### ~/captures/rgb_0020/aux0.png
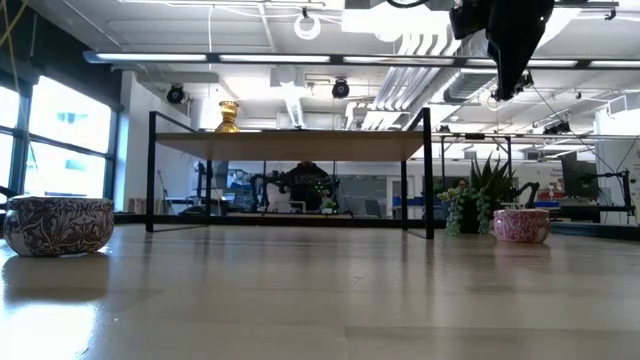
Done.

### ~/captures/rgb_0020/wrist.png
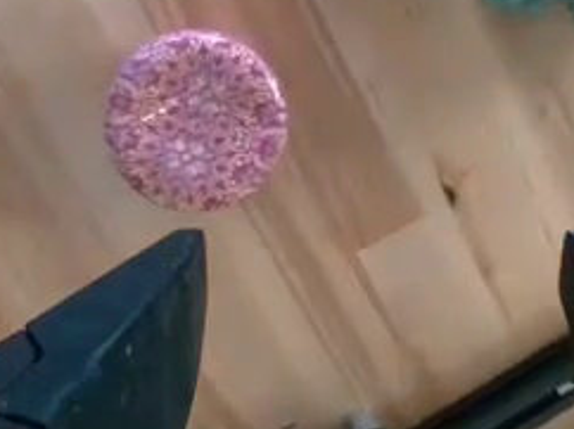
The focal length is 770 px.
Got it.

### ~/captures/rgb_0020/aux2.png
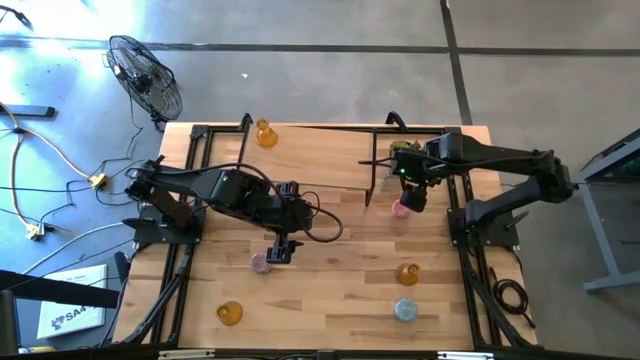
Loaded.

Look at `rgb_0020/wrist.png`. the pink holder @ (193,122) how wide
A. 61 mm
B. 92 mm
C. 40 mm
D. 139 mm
A
